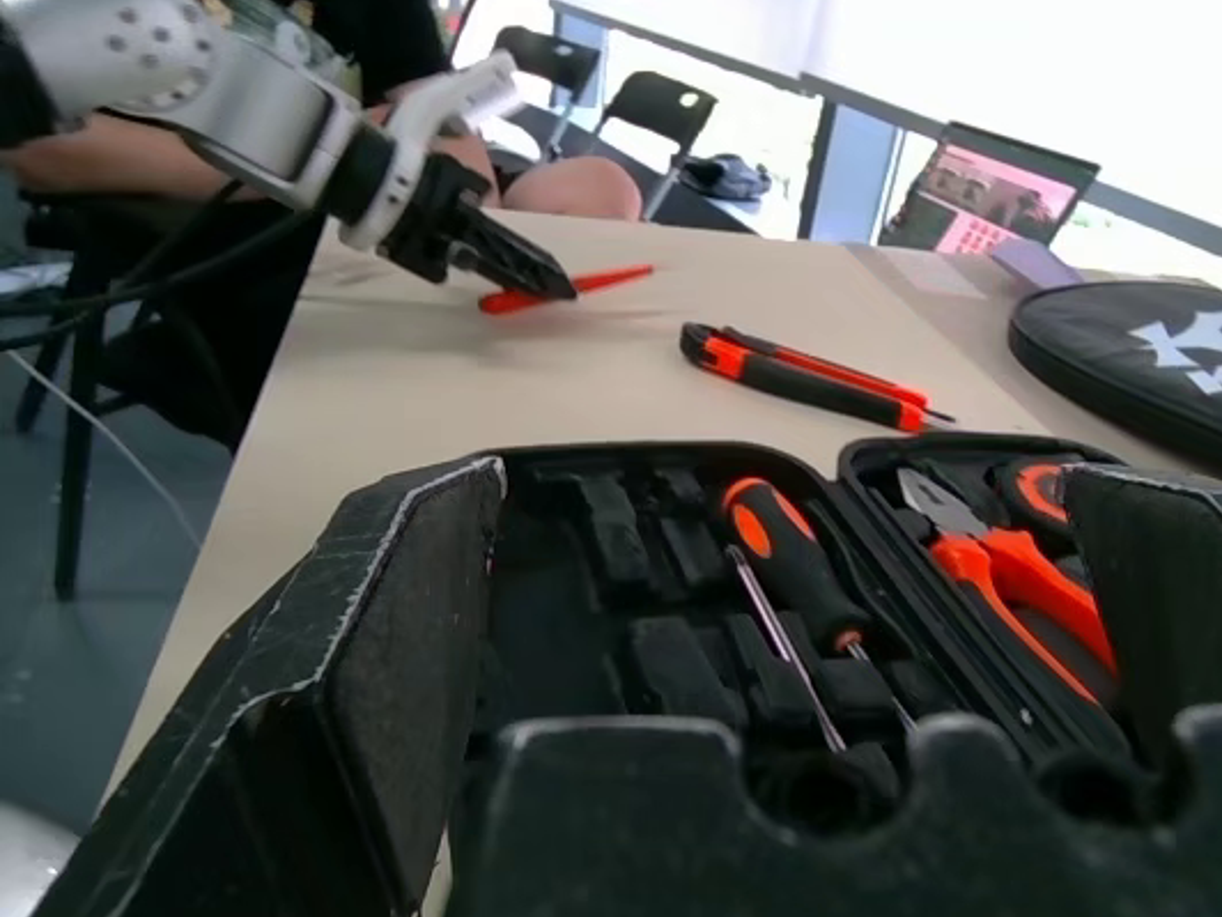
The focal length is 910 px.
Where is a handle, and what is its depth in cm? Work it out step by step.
Pixel: (777, 541)
Edge pixels: (765, 582), (821, 546)
Apparent size = sqrt((821 - 765)**2 + (582 - 546)**2) = 67 px
True size ~ 2.2 cm
Depth = focal length * true size / apparent size = 910 * 2.2 / 67 = 29.9 cm
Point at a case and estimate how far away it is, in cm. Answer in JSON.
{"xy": [513, 649], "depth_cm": 25.3}
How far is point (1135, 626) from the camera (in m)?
0.087
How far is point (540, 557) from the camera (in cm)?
29.4
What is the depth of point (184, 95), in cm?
36.2
